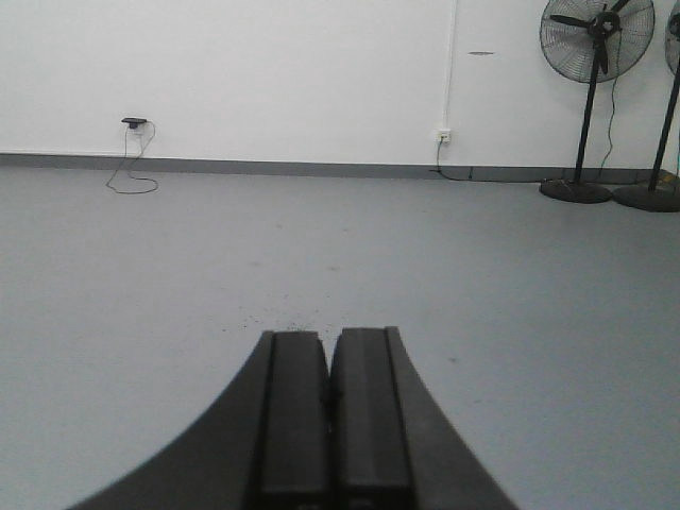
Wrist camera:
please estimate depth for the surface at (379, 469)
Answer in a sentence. I'd estimate 0.09 m.
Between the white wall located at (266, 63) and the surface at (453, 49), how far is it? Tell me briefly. Just about 1.16 m.
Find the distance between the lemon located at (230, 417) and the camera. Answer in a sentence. I don't see any lemon in this image.
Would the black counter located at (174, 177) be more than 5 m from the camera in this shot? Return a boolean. I don't see the black counter anywhere in the frame.
